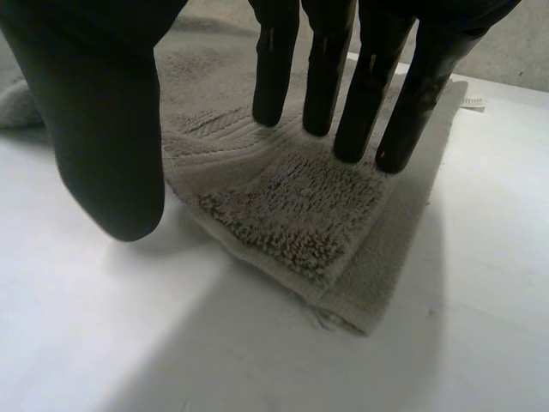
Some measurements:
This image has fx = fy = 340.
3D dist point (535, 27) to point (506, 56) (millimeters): 44
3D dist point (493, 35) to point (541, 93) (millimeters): 110
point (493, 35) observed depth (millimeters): 497
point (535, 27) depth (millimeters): 474
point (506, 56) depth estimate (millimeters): 501
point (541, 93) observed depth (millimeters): 485
